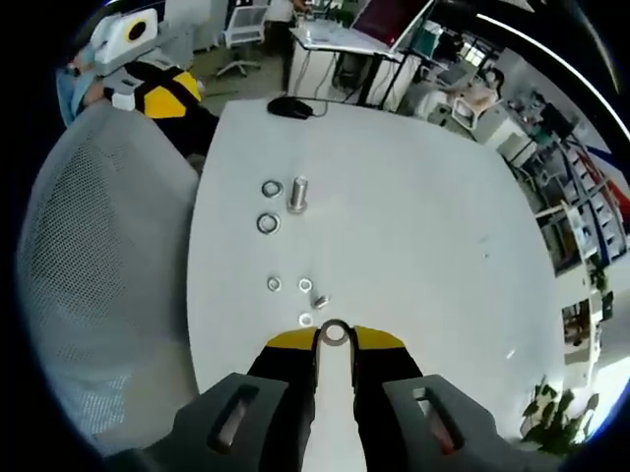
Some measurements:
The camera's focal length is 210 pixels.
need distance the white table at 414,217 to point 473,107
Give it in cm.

205.3 cm.

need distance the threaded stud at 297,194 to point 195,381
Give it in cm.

31.8 cm.

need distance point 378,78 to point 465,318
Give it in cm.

208.3 cm.

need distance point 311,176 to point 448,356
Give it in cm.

40.3 cm.

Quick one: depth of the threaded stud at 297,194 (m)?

0.284 m.

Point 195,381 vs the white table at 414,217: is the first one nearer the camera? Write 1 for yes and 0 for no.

1

